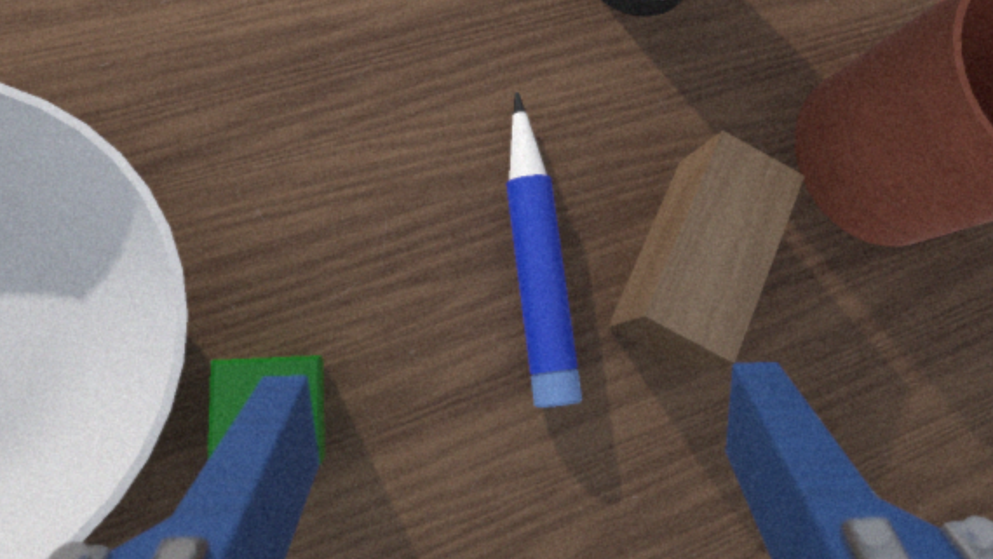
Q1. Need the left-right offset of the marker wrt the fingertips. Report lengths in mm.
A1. Right: 9mm.

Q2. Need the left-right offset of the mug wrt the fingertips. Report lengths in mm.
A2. Right: 139mm.

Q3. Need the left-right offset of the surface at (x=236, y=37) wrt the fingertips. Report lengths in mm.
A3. Left: 106mm.

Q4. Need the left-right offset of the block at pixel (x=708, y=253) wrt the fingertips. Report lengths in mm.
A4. Right: 68mm.

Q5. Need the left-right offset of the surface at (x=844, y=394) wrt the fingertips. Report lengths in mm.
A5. Right: 133mm.

